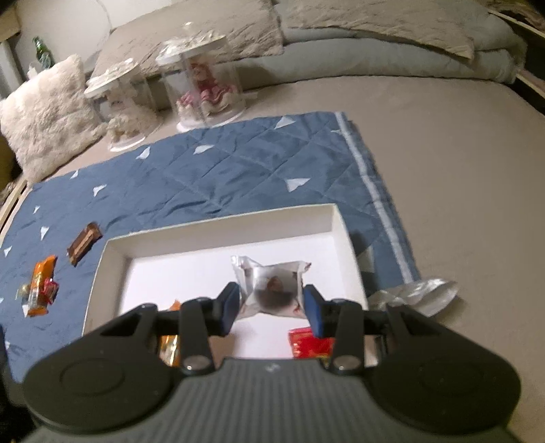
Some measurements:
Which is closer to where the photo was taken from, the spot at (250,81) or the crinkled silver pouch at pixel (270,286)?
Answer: crinkled silver pouch at pixel (270,286)
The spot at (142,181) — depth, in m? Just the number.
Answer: 0.459
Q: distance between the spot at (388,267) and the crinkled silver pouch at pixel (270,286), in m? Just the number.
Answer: 0.207
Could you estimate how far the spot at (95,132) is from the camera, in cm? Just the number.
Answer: 67.5
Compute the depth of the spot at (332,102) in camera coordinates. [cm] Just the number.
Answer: 58.1
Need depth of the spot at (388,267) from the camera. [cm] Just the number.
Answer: 28.6
